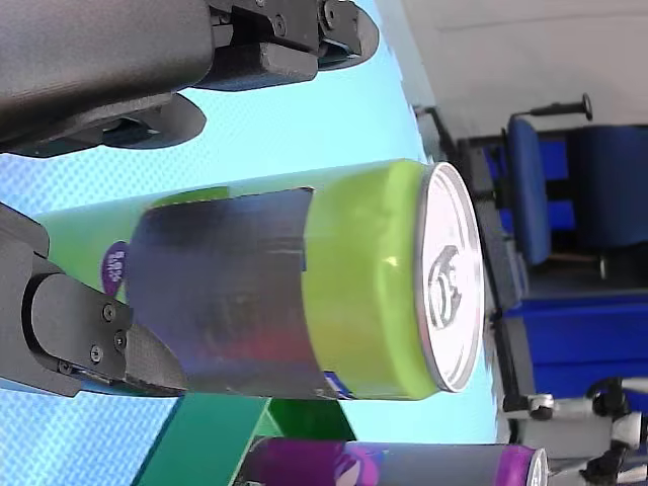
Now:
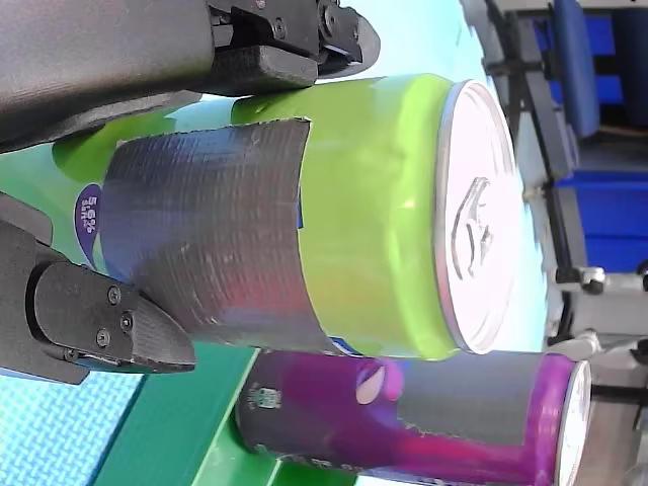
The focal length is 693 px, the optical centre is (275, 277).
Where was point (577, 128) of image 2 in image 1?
[528, 255]
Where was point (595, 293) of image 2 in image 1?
[544, 419]
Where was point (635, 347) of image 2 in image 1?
[585, 468]
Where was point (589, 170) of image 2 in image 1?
[538, 299]
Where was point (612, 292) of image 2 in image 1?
[560, 417]
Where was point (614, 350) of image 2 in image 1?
[563, 472]
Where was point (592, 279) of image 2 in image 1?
[541, 406]
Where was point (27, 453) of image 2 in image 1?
out of view
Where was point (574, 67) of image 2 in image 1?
[526, 193]
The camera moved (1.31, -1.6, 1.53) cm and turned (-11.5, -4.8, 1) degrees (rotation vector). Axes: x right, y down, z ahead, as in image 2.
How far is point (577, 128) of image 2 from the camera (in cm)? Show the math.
Match in image 1: (528, 255)
Lens distortion: too large to triangulate
Depth: about 178.0 cm
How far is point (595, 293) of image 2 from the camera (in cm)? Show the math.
Match in image 1: (544, 419)
Lens distortion: too large to triangulate
Depth: about 215.8 cm
